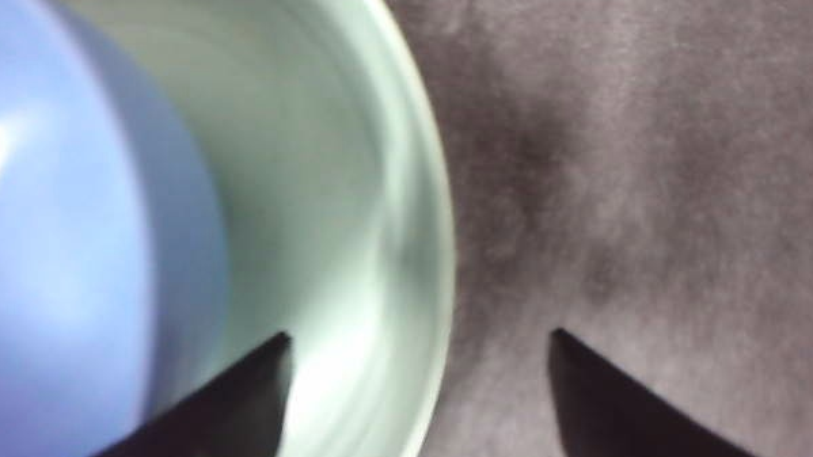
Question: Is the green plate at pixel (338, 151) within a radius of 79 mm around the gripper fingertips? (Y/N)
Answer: Y

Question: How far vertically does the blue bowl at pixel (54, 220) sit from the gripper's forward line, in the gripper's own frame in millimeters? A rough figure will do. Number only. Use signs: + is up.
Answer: 7

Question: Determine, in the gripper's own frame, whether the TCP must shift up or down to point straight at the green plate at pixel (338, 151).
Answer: up

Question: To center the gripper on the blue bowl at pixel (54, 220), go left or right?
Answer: left

